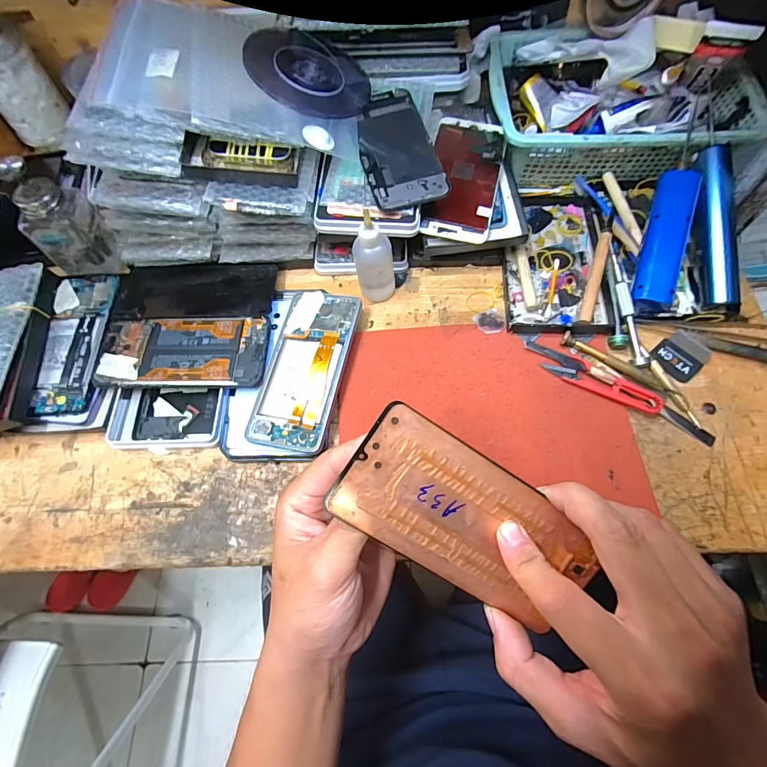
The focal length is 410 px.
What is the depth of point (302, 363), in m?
0.374
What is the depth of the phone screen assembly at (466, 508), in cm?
22.4
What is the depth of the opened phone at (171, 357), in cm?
39.4
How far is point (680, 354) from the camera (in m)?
0.382
